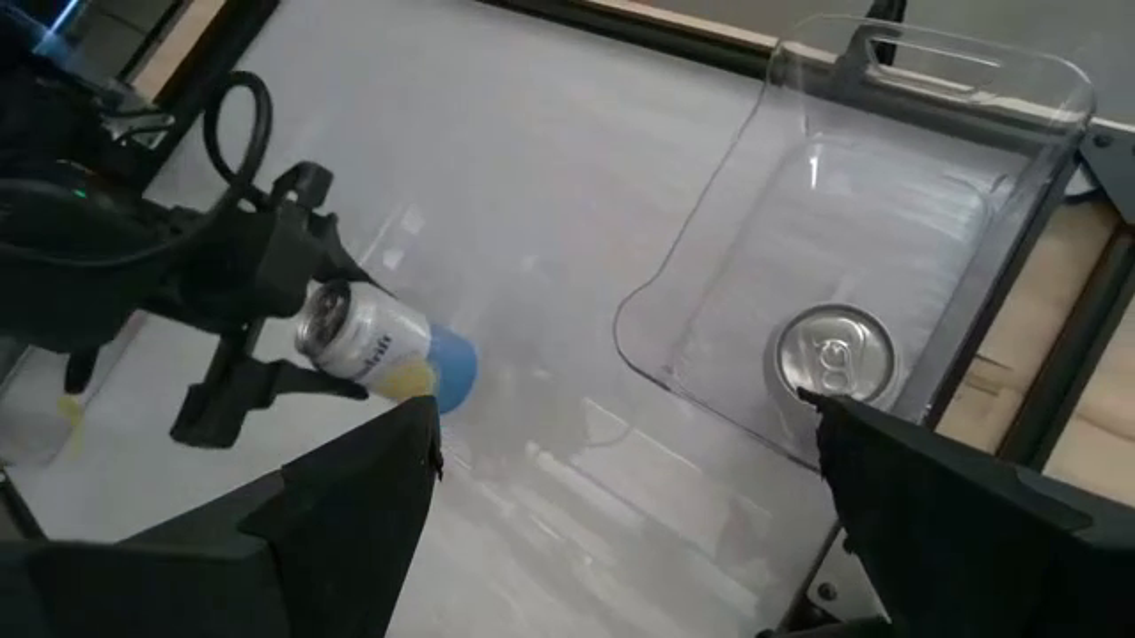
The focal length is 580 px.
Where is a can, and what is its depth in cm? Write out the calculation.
Pixel: (367, 339)
Edge pixels: (370, 388), (404, 304)
Size in the image = √((404 − 370)² + (388 − 304)²) = 91 px
Real size ≈ 5.8 cm
Depth = focal length × real size ÷ size in the image = 580 × 5.8 ÷ 91 = 37.0 cm
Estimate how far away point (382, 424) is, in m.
0.090
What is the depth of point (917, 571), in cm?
7.9
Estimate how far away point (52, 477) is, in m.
0.619
